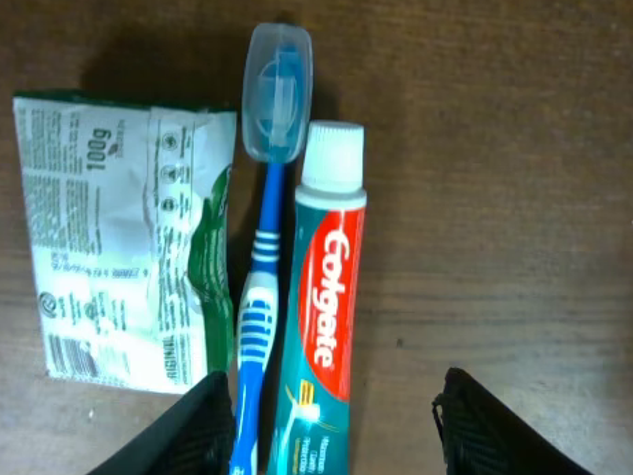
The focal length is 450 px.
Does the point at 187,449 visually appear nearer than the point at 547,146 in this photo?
Yes

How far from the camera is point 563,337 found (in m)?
0.156

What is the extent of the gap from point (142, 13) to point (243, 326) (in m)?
0.101

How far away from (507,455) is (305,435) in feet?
0.349

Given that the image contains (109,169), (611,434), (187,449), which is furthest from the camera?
(611,434)

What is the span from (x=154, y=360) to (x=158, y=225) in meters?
0.041

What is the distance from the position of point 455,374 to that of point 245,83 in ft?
0.297

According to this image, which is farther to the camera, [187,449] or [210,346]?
[210,346]

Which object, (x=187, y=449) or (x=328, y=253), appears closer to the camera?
(x=187, y=449)

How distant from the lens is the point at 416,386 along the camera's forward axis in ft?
0.543

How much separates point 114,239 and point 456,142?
105 millimetres

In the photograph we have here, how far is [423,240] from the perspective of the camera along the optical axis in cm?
15.0

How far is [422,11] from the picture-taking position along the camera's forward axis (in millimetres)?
130

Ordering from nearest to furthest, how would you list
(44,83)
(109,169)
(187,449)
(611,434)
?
(187,449)
(109,169)
(44,83)
(611,434)

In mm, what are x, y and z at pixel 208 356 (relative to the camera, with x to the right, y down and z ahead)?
(-32, 36, 136)

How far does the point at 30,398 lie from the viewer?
0.179 m

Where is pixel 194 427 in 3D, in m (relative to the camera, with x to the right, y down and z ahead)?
(-0.019, 0.030, 0.072)

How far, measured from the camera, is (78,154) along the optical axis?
118 mm

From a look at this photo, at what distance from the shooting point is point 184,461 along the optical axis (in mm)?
68

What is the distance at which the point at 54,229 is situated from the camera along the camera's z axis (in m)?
0.124

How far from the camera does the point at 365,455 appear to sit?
0.578 feet

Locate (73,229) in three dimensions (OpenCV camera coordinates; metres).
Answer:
(-0.065, -0.002, 0.123)
